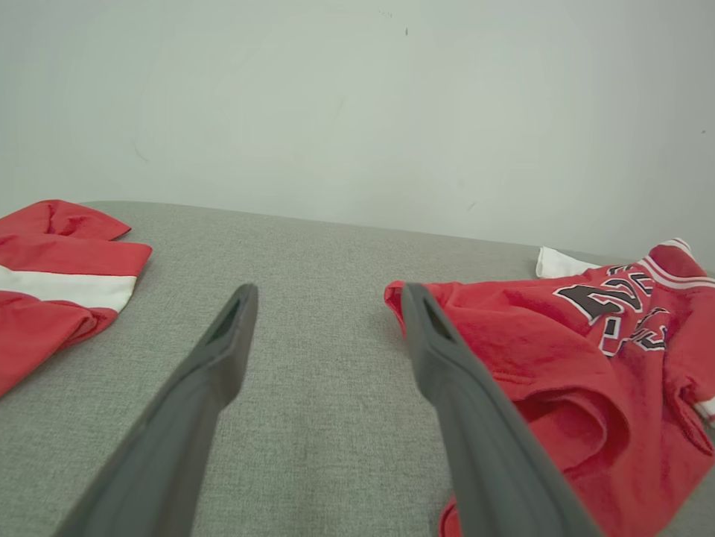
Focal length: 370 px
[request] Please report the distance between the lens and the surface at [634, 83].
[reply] 57.4 cm.
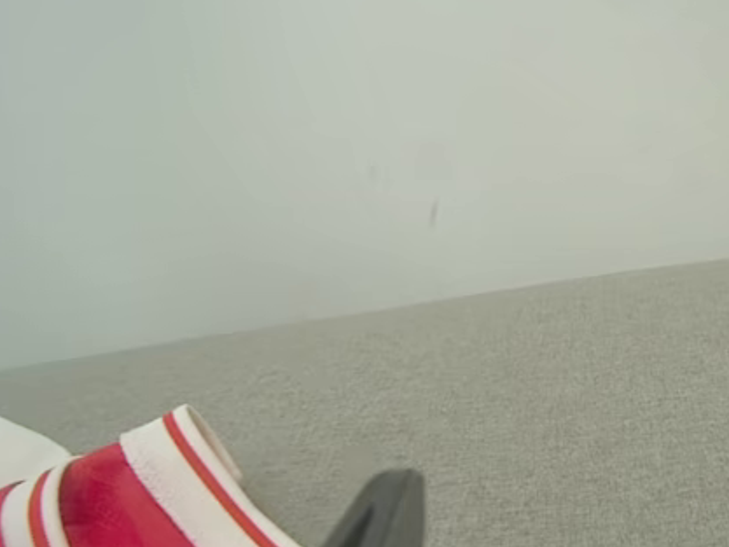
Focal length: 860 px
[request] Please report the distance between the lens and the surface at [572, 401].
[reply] 30.4 cm.
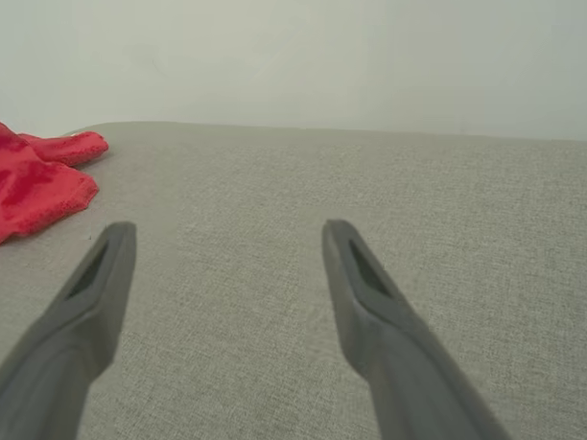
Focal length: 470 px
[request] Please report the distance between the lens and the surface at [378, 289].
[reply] 9.1 cm.
